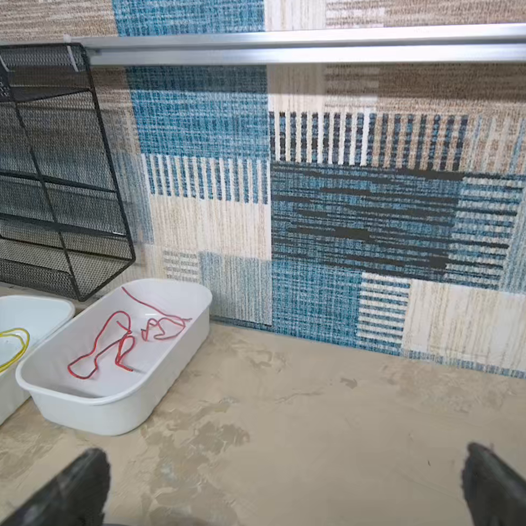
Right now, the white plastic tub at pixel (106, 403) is 35.3 cm from the gripper tips.
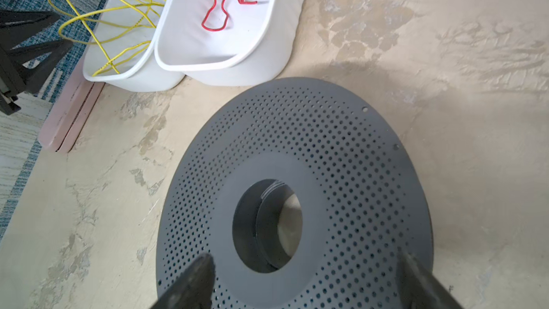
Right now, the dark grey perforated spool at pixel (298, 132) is 9.9 cm from the gripper tips.
